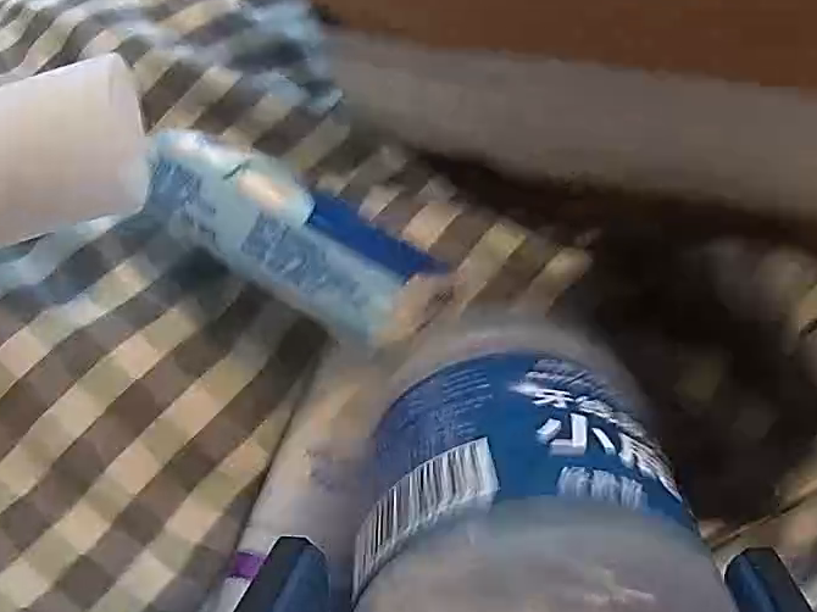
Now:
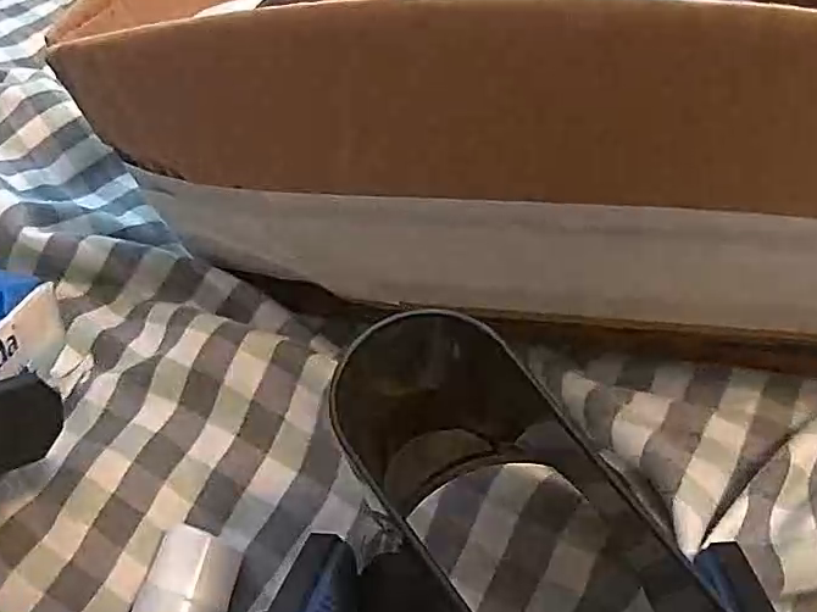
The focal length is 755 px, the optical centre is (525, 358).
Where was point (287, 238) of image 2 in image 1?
[476, 106]
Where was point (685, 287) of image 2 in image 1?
out of view
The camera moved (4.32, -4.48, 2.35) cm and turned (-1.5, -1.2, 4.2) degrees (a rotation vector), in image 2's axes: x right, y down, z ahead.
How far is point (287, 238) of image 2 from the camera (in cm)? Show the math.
Same point in image 1: (476, 106)
Lens distortion: too large to triangulate
Estimated depth ≈ 17.6 cm
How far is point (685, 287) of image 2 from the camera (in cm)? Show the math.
Same point in image 1: out of view, so can't triangulate
Estimated depth ≈ 16.0 cm
